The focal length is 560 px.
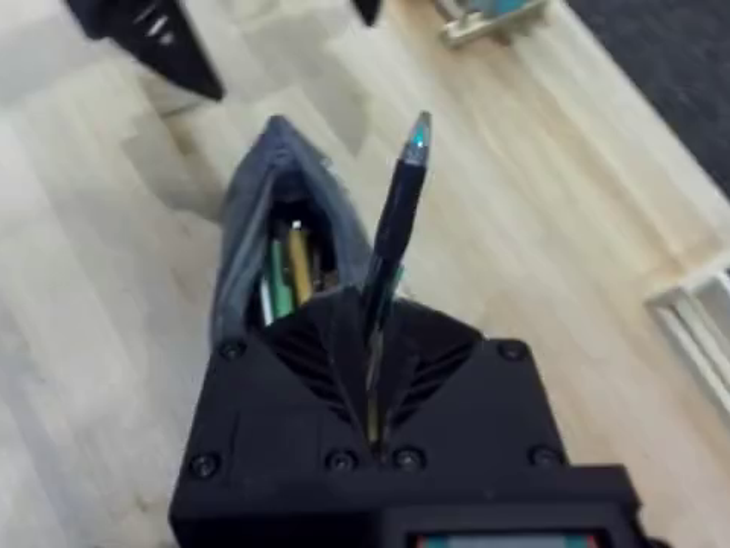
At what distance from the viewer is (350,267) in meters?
0.28

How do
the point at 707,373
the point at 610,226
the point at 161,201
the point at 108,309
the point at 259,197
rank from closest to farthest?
the point at 259,197
the point at 108,309
the point at 161,201
the point at 707,373
the point at 610,226

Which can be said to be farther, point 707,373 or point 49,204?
point 707,373

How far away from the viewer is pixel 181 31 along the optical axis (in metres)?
0.24

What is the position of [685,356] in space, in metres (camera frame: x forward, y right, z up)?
(0.423, 0.244, -0.063)

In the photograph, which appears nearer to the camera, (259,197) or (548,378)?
(259,197)

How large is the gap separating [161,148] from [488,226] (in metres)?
0.25

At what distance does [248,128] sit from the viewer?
16.44 inches

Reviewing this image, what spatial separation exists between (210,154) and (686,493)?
41.3 centimetres

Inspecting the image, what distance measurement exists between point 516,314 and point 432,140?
0.506 ft

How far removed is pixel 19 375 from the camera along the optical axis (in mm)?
326

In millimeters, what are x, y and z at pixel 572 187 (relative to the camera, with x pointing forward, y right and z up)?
(464, 174, 72)

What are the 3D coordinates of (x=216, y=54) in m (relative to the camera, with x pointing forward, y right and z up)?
(0.436, -0.116, 0.173)

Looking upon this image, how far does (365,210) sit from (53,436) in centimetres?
24.5

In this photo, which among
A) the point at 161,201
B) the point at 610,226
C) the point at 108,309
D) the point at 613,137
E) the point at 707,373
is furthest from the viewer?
the point at 613,137

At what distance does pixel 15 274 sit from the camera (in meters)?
0.34

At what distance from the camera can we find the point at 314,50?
45.7 cm

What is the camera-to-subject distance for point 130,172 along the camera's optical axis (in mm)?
385

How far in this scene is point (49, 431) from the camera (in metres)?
0.32

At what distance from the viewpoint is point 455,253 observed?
417 mm

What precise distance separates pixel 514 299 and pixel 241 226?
0.21m

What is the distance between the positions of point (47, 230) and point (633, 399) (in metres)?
0.42

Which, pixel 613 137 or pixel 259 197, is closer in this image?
pixel 259 197
